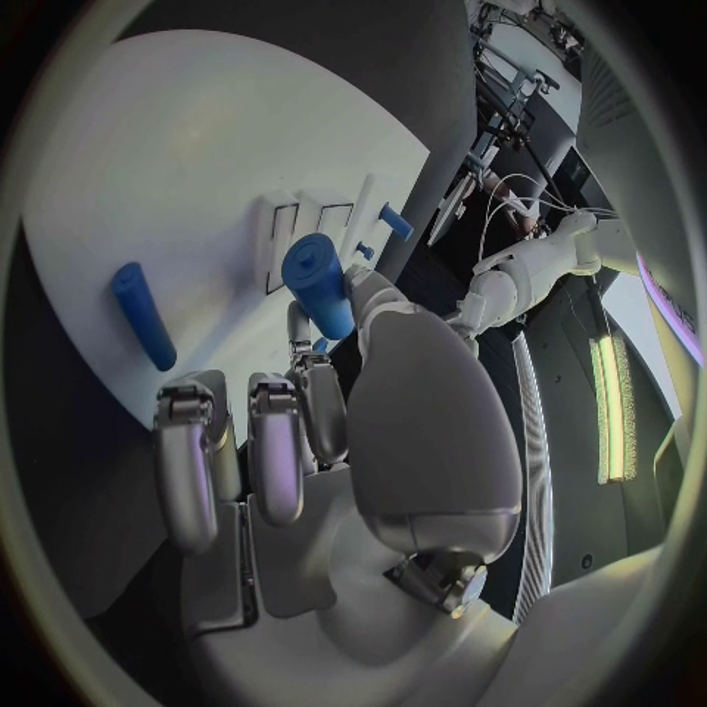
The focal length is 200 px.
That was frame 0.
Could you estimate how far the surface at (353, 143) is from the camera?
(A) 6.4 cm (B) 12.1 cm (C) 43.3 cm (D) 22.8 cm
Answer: (B)
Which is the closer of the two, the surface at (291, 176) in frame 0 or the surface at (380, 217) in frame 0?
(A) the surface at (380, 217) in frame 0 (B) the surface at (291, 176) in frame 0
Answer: (B)
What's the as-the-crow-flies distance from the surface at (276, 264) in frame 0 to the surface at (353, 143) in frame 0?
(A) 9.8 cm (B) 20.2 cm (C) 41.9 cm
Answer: (A)
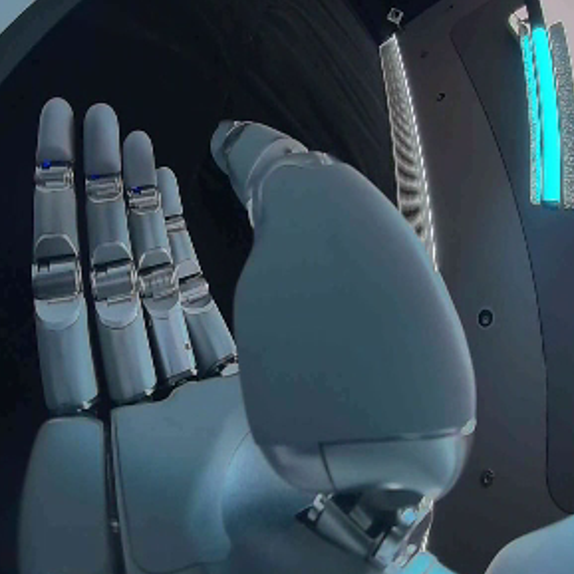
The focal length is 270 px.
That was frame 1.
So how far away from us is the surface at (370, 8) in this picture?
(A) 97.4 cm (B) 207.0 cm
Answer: (B)
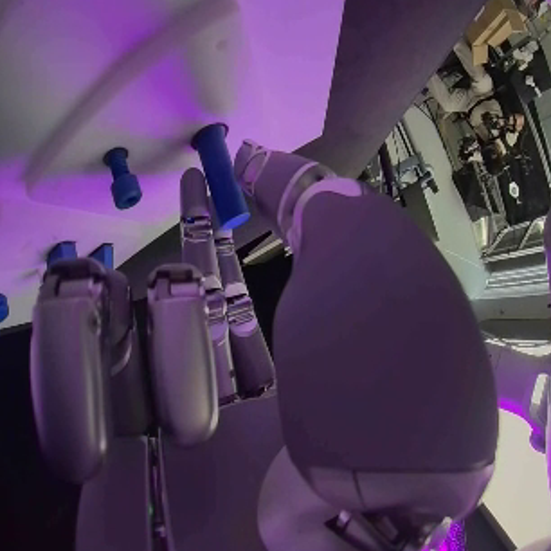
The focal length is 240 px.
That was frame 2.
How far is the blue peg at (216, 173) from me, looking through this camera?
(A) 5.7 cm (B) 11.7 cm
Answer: (B)
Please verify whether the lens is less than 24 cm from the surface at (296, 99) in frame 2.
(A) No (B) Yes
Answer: (B)
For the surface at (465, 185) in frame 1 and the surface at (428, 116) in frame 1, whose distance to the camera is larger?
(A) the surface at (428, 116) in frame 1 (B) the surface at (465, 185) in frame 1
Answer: (A)
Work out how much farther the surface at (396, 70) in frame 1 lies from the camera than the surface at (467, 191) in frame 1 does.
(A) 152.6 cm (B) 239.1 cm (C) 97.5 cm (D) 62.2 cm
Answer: (D)
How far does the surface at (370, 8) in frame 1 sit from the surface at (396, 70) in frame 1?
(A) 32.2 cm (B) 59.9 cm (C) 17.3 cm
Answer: (B)
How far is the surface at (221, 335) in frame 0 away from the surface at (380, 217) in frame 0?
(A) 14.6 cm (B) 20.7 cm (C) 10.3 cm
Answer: (B)
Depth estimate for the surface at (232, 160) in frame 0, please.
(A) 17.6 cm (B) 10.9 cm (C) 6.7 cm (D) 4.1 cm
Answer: (C)
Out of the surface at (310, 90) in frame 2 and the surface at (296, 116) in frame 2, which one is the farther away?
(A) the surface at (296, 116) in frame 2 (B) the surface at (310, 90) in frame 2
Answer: (A)
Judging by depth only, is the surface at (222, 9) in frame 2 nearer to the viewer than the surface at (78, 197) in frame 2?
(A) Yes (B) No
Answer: (A)
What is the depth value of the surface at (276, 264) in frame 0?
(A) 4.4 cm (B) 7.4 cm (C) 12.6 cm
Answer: (C)
